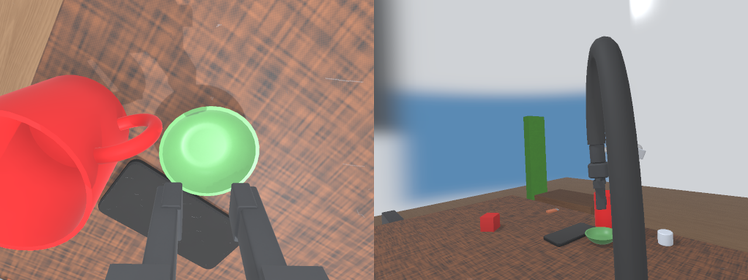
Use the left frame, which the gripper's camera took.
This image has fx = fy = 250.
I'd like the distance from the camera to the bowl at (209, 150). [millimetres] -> I'd estimate 228 millimetres.
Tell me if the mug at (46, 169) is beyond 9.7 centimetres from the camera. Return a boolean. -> true
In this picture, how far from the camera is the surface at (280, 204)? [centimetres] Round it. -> 26 centimetres.
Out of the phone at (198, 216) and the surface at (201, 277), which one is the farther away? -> The surface at (201, 277) sits farther back.
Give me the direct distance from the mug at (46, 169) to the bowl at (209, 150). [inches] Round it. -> approx 6 inches
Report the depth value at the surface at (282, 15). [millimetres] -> Somewhere near 187 millimetres.
